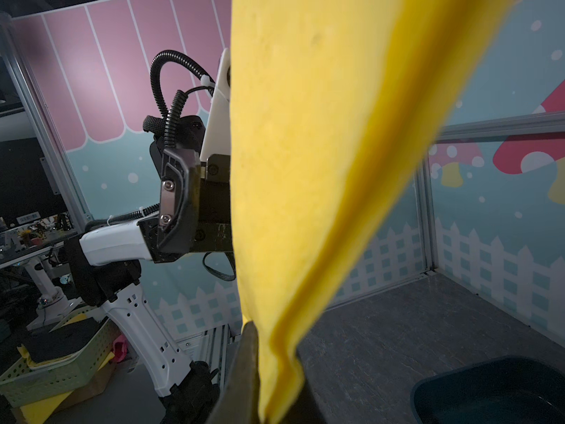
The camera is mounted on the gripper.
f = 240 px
Can you tell how far the surface at 109,361 is from the camera, in centimetres? Leave out the unit. -> 68.2
At what distance from the camera does the surface at 529,97 appear, in centimetres? Leave out the unit. -> 48.7
From this vantage point, how far off is the surface at 227,360, in centimetres? Leave out the unit. -> 66.0
I want to know how far the surface at 77,46 is from the camera. I need it in centimetres. Leave out the unit. -> 56.3
From the viewpoint of this shot, is the surface at 499,206 under 100 cm away? Reply YES or NO. -> YES
Which one is closer to the lens, the surface at 168,355 or the surface at 468,245, in this image? -> surface at 168,355
